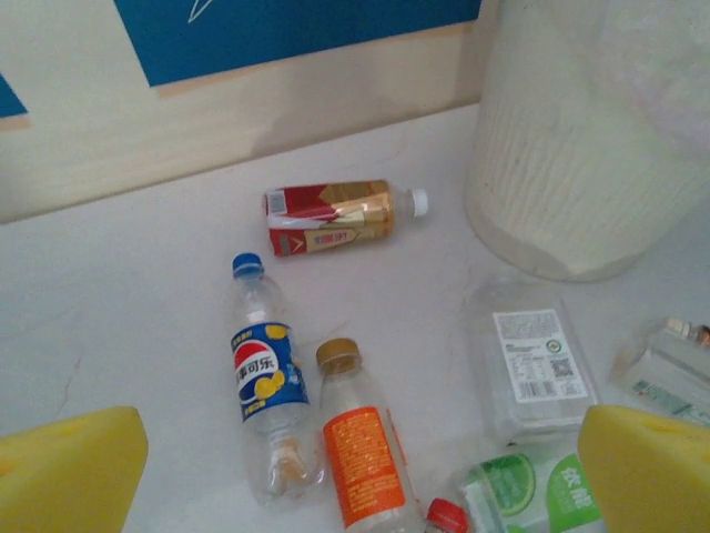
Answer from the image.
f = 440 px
**Question:** Hauling the white label seen at (544, 371) over to the blue-labelled bottle seen at (284, 460), which side of the white label seen at (544, 371) is the leading side, right or left?
**Answer:** left

**Question:** If a box is put right beside the blue-labelled bottle seen at (284, 460) on its right-hand side in the picture, is it horizontally closer to the white label seen at (544, 371) than the blue-labelled bottle seen at (284, 460) is?
**Answer:** yes

